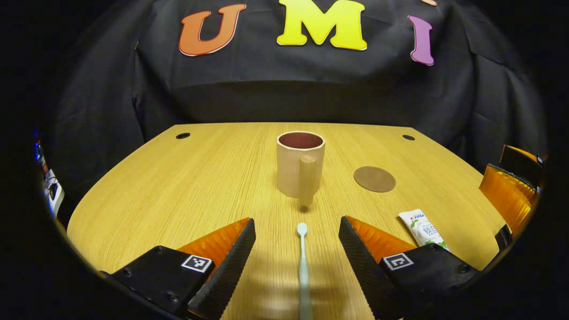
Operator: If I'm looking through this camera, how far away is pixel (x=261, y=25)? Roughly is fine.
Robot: 44 cm
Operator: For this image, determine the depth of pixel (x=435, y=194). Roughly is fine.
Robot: 23 cm
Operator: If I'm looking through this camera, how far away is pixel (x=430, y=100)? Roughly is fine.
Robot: 50 cm
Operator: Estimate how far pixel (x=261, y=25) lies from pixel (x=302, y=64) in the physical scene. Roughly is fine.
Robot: 25 cm
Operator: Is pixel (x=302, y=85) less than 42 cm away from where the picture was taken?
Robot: no
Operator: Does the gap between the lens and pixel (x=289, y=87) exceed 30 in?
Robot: no
